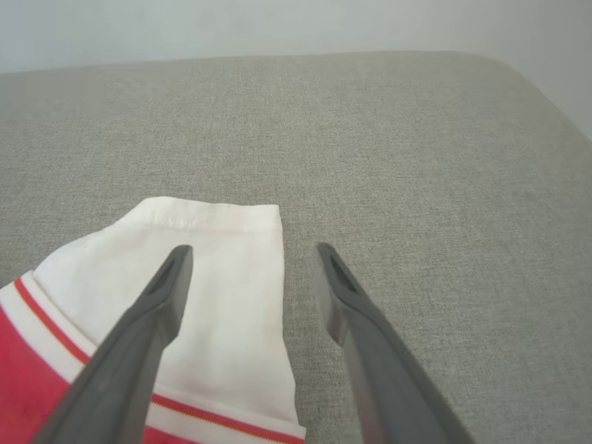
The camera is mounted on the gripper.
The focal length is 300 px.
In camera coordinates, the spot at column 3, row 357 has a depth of 11.0 centimetres.
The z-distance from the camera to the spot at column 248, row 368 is 13.5 centimetres.
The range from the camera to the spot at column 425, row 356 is 15.5 centimetres.
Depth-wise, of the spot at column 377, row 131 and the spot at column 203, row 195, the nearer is the spot at column 203, row 195.
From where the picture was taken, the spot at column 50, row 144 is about 21.9 centimetres away.
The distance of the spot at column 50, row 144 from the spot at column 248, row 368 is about 22.9 centimetres.
